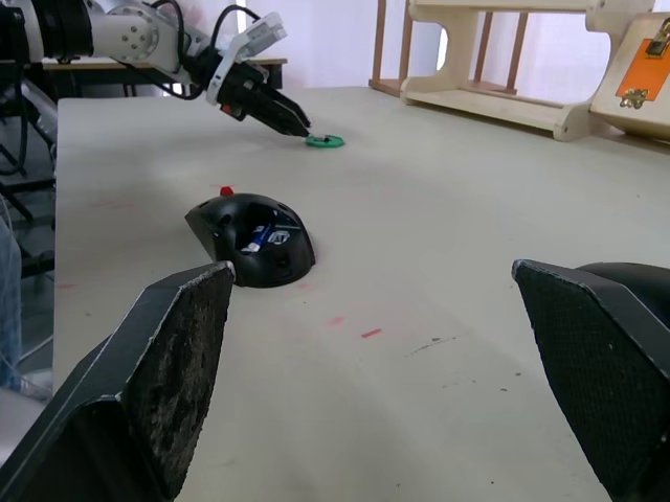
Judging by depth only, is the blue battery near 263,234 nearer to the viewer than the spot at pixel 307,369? no
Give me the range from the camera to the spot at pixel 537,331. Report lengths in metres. I'd say 0.094 metres.
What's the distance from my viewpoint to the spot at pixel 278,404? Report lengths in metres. Depth: 0.164 metres.
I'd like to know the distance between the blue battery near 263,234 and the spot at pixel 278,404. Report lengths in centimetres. 11.1 centimetres
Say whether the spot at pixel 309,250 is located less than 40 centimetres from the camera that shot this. yes
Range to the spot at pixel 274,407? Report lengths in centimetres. Close to 16.2 centimetres.
